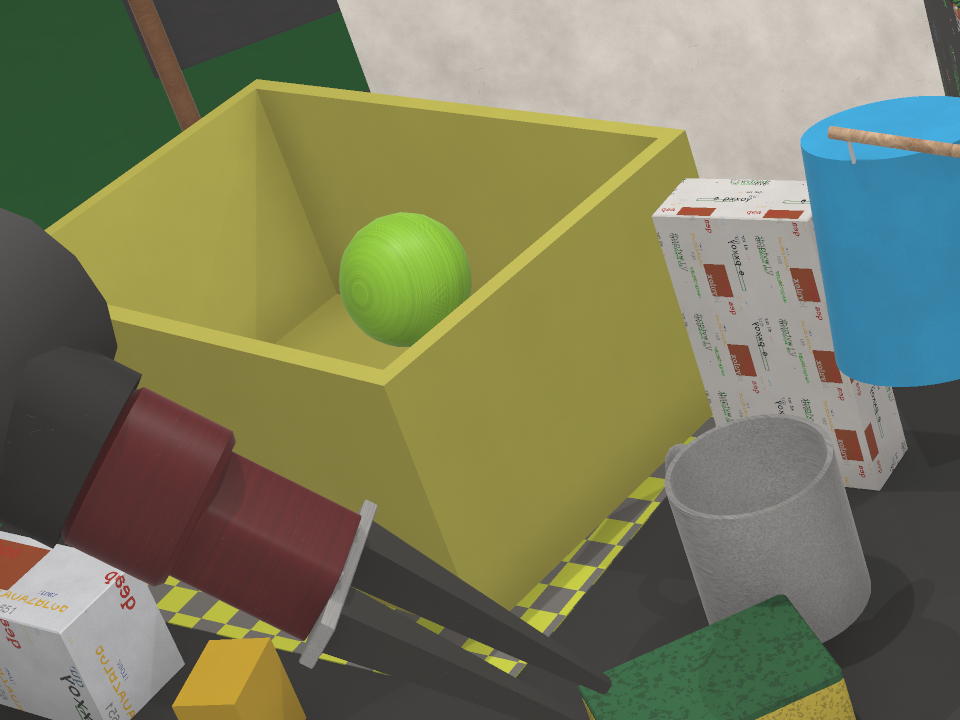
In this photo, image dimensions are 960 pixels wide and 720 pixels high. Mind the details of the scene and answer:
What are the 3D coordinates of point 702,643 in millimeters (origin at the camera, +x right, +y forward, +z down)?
(110, 1157, 140)

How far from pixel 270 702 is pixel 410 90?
86.7 centimetres

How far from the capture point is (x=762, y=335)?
1.259 m

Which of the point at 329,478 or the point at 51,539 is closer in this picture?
the point at 51,539

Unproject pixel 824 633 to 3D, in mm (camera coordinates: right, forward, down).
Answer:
(175, 1188, 139)

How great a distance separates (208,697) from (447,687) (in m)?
0.335

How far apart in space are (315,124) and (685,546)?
1.613ft

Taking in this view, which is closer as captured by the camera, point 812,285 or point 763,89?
point 812,285

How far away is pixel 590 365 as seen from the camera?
4.289ft

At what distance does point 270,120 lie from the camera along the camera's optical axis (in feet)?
5.220

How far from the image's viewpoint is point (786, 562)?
45.77 inches

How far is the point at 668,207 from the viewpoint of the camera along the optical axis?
1.251 meters

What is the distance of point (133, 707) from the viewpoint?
131.6 centimetres

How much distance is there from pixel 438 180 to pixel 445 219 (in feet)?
0.103

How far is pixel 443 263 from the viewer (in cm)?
138.8

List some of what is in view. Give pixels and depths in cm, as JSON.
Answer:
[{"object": "block", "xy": [238, 684], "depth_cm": 121.4}, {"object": "box", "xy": [770, 318], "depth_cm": 124.9}]

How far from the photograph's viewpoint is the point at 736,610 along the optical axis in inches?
46.72

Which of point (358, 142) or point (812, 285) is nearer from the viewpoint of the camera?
point (812, 285)
